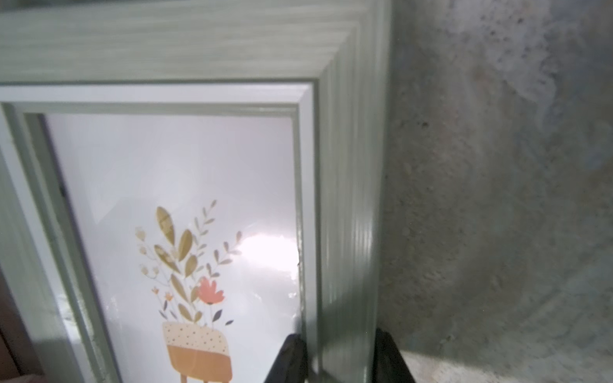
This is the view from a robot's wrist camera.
measured depth of the spot at (310, 302) (mm):
79
the spot at (474, 228) z-depth (mm):
75
relative depth the spot at (45, 370) wrt the spot at (307, 320) (mm):
48
depth at the spot at (238, 94) (mm):
73
